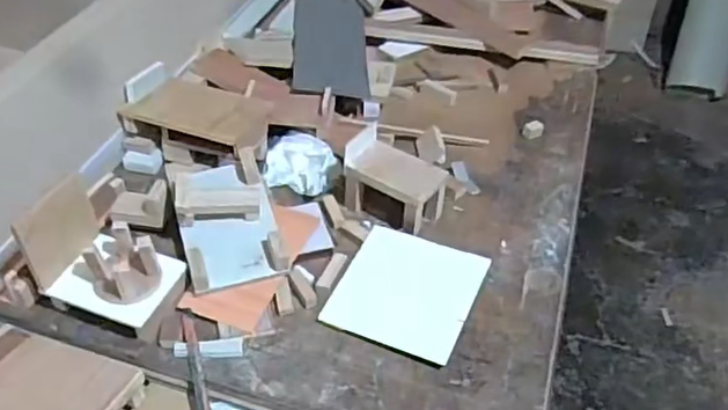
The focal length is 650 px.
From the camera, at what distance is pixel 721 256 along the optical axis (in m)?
2.121

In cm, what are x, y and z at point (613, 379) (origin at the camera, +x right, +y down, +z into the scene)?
(66.9, 47.0, 172.8)

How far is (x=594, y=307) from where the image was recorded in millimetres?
1880

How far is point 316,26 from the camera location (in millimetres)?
1185

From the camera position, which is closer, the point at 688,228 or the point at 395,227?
the point at 395,227

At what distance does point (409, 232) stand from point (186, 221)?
28.3 cm

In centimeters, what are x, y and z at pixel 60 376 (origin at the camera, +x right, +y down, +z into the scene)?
(-32.8, 18.6, 67.8)

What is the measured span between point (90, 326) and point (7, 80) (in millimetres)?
295

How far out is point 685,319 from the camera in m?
1.921

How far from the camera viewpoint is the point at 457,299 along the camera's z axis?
77.1 centimetres

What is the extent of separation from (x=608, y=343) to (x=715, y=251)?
1.993 feet

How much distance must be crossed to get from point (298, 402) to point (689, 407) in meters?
1.404

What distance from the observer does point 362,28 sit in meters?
1.191

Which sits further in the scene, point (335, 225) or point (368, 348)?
point (335, 225)

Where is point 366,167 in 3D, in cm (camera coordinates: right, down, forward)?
(0.2, -4.5, 85.8)

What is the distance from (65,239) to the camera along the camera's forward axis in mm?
716

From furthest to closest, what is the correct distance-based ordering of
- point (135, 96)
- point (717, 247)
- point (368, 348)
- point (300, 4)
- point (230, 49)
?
point (717, 247), point (300, 4), point (230, 49), point (135, 96), point (368, 348)

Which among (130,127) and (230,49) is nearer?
(130,127)

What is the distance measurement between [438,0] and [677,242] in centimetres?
133.4

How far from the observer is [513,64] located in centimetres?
120.8

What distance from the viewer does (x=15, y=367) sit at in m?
0.687

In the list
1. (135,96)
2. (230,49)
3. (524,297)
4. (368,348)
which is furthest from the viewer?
(230,49)

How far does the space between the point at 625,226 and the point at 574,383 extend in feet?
2.165
